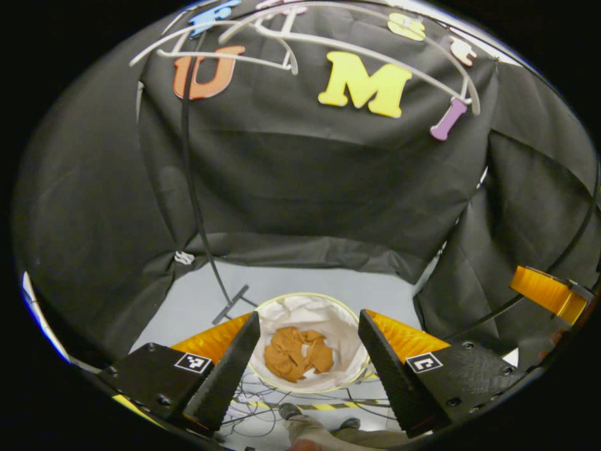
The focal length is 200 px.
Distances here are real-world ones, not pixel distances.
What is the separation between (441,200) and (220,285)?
1.12 meters

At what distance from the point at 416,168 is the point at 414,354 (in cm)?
86.3

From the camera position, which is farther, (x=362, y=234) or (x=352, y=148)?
(x=362, y=234)

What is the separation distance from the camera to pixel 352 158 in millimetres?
752

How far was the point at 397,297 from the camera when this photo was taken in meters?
1.05

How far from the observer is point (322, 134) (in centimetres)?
68.1

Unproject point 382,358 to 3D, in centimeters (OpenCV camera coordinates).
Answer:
(4.8, 9.3, 8.9)

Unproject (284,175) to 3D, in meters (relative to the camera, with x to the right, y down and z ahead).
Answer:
(-0.067, -0.233, 0.802)

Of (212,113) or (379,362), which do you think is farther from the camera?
(212,113)

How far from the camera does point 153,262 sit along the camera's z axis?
899 millimetres

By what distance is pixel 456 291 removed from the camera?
724 millimetres

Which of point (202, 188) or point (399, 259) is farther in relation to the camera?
point (399, 259)

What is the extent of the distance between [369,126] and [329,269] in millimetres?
931

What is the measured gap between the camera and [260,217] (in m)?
0.95

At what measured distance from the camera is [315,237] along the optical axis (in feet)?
3.67

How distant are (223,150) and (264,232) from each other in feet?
1.71

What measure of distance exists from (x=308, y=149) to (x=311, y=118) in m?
0.14

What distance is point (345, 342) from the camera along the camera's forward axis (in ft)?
1.94

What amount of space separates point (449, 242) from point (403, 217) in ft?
1.17

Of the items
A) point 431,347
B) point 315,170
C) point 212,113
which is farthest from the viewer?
point 315,170

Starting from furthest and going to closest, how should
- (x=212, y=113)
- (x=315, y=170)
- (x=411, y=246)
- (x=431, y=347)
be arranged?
(x=411, y=246) > (x=315, y=170) > (x=212, y=113) > (x=431, y=347)

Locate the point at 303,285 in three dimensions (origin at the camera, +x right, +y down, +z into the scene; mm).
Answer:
(17, 392, 1109)

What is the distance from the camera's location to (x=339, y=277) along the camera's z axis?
116.6 centimetres
